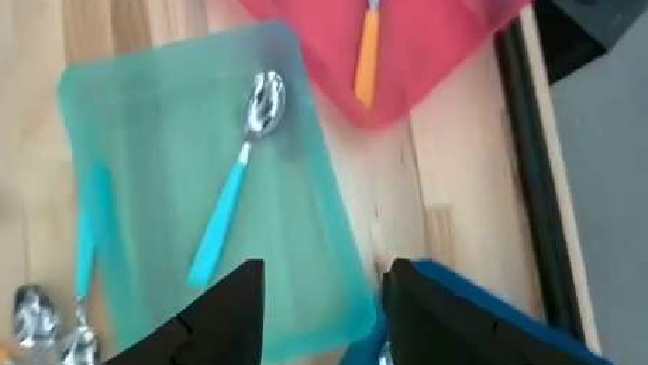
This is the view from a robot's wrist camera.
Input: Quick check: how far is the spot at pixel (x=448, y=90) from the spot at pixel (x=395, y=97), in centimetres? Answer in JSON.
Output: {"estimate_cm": 5.4}
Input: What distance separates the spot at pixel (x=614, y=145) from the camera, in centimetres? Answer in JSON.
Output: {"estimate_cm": 141.5}
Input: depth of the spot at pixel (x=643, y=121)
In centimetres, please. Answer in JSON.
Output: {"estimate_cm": 144.3}
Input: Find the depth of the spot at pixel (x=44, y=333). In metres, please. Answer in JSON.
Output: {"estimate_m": 0.347}
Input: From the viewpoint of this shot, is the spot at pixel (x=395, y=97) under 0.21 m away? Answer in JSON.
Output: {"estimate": false}
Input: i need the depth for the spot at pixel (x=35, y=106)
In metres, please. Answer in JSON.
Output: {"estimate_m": 0.382}
